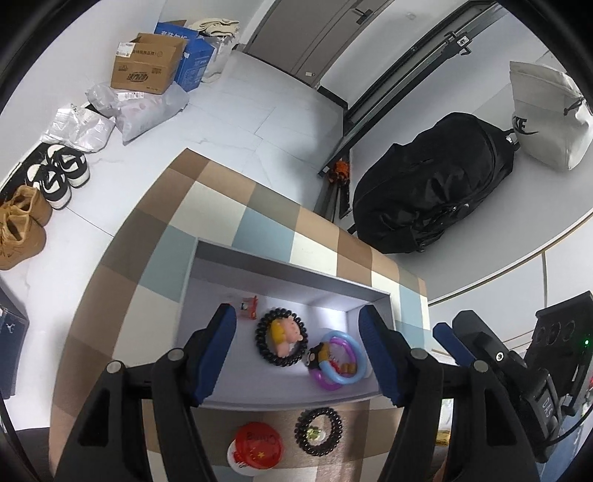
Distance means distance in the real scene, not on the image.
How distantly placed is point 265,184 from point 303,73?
170.9cm

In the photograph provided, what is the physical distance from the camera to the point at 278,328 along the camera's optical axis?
17.6 centimetres

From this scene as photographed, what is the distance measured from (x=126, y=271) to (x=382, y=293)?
0.734ft

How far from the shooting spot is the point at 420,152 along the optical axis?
0.441 m

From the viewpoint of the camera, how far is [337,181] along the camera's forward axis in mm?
1079

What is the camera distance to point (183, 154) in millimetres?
222

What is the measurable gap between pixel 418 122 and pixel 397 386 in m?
1.044

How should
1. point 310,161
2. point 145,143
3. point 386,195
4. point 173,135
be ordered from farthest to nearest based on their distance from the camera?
point 310,161
point 173,135
point 145,143
point 386,195

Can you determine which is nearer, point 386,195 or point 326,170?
point 386,195

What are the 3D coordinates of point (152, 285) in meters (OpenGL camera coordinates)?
(-0.113, -0.026, -0.153)

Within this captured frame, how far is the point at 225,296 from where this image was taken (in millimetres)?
183

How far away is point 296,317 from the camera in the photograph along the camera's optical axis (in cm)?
20.4

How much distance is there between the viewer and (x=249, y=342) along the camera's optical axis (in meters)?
0.176

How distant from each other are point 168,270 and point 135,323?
5.3cm

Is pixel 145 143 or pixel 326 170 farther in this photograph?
pixel 326 170

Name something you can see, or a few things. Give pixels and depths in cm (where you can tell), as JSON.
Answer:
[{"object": "light blue ring", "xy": [347, 365]}, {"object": "purple ring", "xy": [326, 378]}, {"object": "grey box", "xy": [288, 268], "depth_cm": 16.3}, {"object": "checked table", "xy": [222, 208], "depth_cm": 22.3}, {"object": "black backpack", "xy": [434, 185], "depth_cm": 39.1}, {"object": "round red badge", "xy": [256, 449]}]

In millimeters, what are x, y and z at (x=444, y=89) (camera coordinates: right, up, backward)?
(647, 713, -643)

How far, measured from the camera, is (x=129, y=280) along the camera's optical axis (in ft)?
0.469
